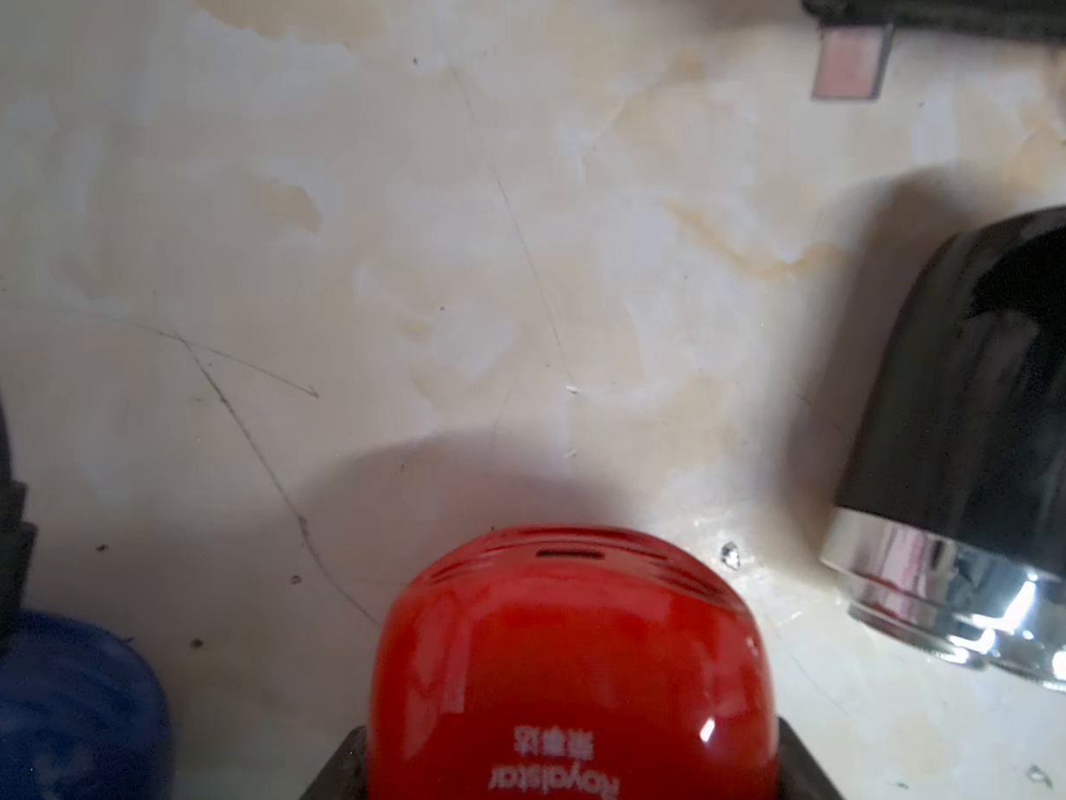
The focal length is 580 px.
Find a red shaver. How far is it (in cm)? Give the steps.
Location: (571, 647)
Edge pixels: (367, 751), (778, 751)
Span in the image = 778 - 367 = 411 px
Real span ~ 5.2 cm
Depth = focal length * real span / span in the image = 580 * 5.2 / 411 = 7.3 cm
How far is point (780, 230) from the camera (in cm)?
10.6
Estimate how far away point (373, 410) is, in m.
0.095
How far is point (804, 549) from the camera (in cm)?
11.2
